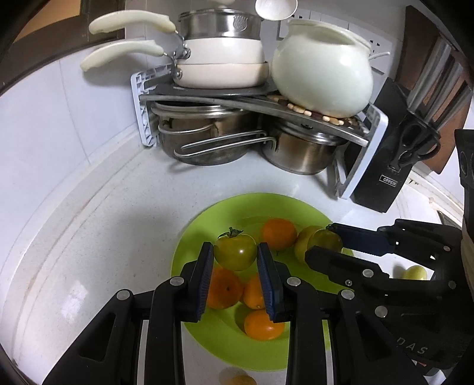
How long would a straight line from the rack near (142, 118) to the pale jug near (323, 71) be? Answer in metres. roughly 0.308 m
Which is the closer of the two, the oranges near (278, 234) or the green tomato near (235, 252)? the green tomato
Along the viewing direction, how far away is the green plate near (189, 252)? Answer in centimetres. roughly 19.3 cm
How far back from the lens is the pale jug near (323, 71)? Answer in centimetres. roughly 15.3 cm
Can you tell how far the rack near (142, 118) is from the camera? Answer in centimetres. roughly 28.7 cm
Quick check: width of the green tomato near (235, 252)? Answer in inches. roughly 1.2 in
